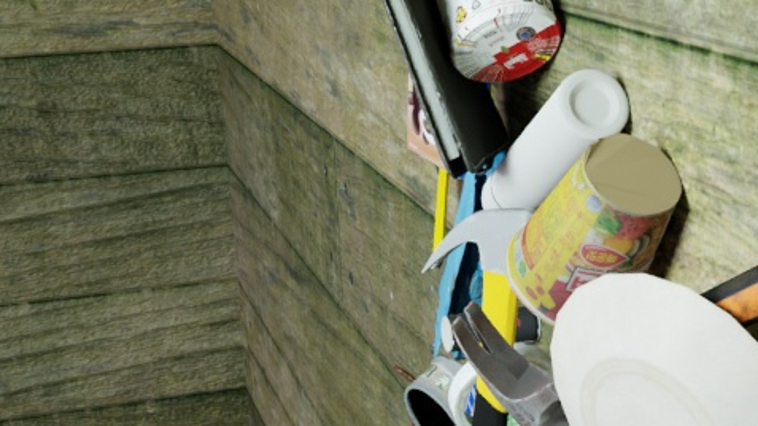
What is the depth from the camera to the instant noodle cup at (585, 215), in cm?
97.4
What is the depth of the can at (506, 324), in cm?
124.8
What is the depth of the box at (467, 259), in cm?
134.3
